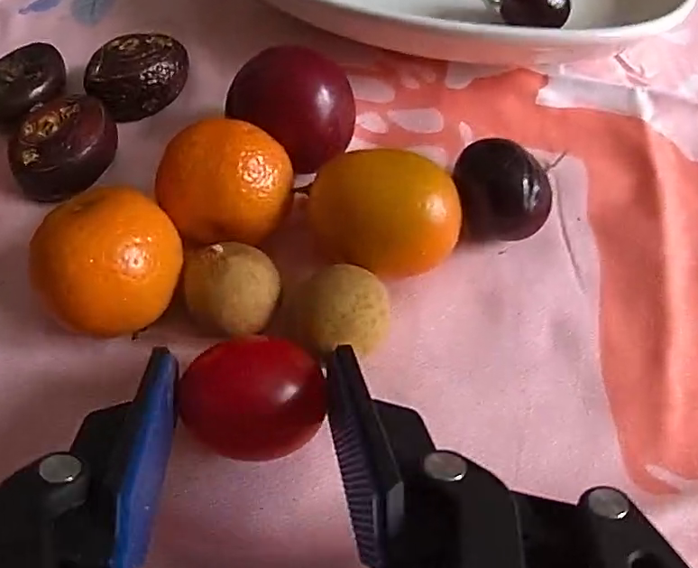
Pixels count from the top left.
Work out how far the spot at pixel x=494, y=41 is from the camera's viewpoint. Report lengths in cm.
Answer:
Roughly 16 cm
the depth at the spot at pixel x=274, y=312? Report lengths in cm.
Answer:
Roughly 14 cm
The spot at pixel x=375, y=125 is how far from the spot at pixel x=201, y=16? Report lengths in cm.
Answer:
Roughly 10 cm
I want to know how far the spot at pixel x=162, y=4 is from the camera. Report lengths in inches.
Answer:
Roughly 9 in
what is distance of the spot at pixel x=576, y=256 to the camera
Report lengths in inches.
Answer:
Roughly 6 in
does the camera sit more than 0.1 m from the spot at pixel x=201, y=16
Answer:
Yes
